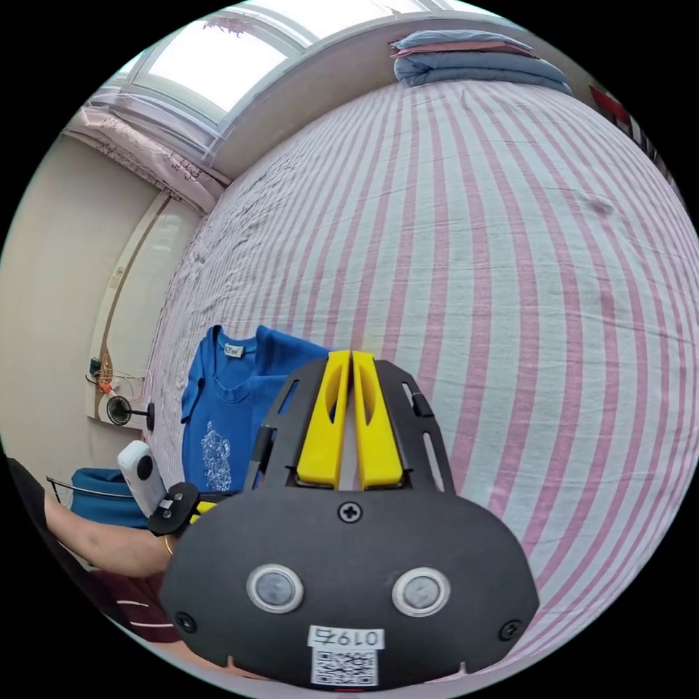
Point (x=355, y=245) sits 252 mm from the camera.
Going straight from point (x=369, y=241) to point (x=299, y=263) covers 129 mm.
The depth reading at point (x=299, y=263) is 310 mm.
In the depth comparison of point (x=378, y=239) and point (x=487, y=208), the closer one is point (x=487, y=208).
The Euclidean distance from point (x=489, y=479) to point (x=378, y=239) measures 278 mm.
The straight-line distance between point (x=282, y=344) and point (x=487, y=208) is 306 mm.
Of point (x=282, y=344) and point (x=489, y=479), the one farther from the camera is point (x=282, y=344).
